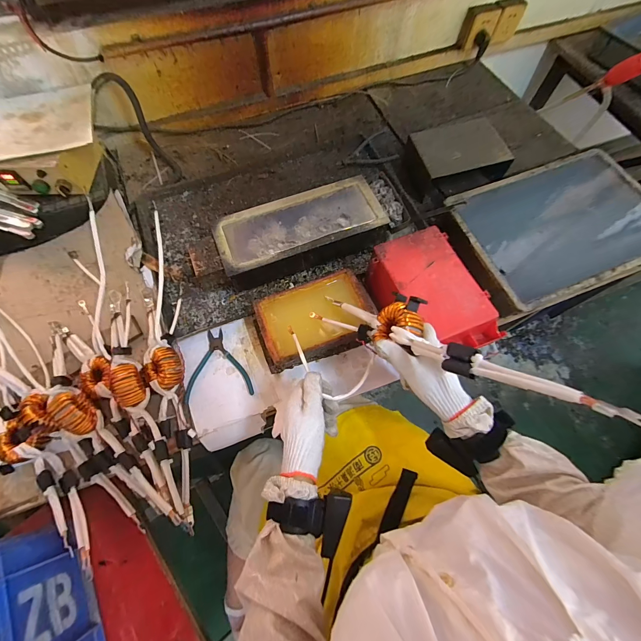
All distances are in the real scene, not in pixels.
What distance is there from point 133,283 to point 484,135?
899 millimetres

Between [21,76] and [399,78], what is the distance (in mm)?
975

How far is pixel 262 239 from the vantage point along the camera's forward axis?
0.616 meters

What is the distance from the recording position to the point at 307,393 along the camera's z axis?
0.435 m

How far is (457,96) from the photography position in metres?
0.976

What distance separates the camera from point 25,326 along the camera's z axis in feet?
2.163

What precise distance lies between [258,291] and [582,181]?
0.893 metres

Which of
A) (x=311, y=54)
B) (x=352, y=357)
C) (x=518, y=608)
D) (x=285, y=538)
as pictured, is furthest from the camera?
(x=311, y=54)

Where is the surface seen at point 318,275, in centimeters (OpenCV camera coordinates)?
(-0.5, -9.8, 67.2)

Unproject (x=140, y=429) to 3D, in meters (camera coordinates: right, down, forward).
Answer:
(-0.308, 0.187, 0.532)

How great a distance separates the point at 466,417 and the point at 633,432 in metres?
1.531

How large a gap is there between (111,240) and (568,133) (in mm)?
1593

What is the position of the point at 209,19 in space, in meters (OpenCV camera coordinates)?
(-0.254, -0.689, 0.710)

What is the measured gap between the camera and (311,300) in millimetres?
595

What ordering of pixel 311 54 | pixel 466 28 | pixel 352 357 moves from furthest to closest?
pixel 466 28 → pixel 311 54 → pixel 352 357

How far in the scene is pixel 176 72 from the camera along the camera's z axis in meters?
0.771

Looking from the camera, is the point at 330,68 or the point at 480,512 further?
the point at 330,68

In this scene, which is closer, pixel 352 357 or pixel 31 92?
pixel 352 357

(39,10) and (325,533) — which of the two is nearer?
(325,533)

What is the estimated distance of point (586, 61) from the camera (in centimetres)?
106.9

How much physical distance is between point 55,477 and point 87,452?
0.206 feet

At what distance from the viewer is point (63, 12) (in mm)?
640

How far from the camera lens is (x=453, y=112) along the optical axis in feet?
3.104
